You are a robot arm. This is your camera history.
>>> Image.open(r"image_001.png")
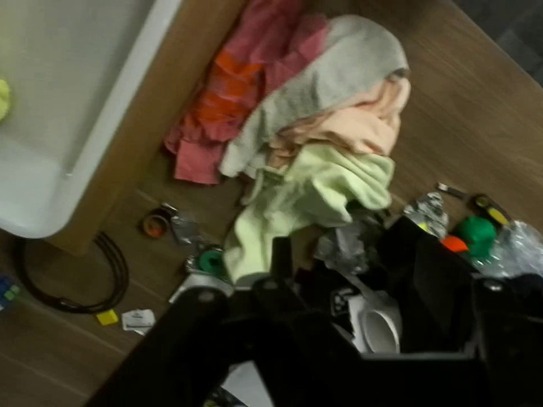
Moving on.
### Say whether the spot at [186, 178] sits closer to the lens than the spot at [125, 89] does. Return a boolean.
False

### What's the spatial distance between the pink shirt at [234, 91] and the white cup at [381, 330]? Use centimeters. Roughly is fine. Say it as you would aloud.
Forty-six centimetres

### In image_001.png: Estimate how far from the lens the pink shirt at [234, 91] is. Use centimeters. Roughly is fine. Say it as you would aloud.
Sixty-two centimetres

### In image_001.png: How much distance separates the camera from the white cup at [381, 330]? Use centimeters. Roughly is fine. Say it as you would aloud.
Seventy centimetres

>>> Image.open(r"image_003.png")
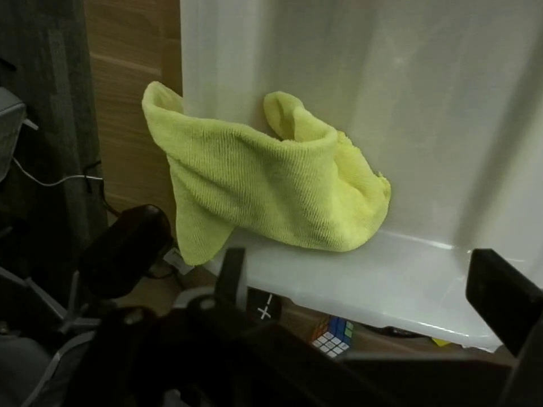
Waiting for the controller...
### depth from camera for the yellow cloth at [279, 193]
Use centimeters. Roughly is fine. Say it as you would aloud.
Twenty-nine centimetres

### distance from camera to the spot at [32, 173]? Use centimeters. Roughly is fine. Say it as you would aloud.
Two hundred nine centimetres

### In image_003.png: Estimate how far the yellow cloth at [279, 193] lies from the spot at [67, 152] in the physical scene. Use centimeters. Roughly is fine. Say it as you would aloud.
One hundred ninety-two centimetres

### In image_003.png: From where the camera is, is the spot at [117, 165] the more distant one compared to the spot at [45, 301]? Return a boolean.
False

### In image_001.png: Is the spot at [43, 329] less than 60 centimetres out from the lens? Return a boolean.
False

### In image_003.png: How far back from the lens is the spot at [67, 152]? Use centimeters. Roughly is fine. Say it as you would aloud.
One hundred ninety-five centimetres

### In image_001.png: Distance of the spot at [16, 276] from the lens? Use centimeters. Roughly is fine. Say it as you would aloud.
Seventy-nine centimetres

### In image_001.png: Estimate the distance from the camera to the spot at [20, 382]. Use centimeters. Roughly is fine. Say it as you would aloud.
Ninety centimetres

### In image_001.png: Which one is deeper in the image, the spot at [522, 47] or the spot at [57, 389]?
The spot at [522, 47]

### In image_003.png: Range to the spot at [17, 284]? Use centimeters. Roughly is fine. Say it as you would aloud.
Two hundred forty-two centimetres

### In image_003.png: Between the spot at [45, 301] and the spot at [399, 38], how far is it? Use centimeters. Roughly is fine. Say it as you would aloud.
Two hundred fifty-eight centimetres

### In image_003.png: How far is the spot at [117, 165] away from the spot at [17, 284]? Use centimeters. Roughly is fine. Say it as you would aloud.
Two hundred eight centimetres

